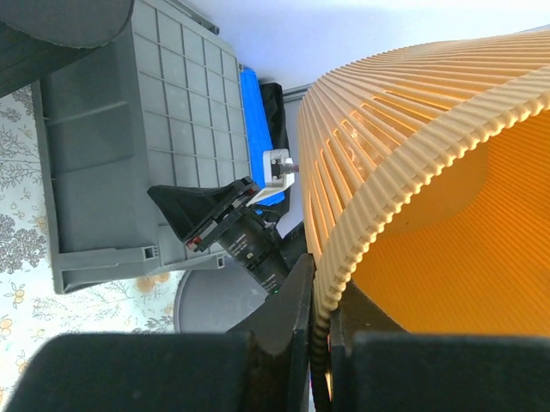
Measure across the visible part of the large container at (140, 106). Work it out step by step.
True span ≈ 31.5 cm
Edge pixels: (41, 152), (245, 131)
Span in the image = √((245 - 41)² + (152 - 131)²) = 205 px
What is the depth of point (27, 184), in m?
0.480
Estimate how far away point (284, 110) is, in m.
1.015
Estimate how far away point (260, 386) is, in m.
0.039
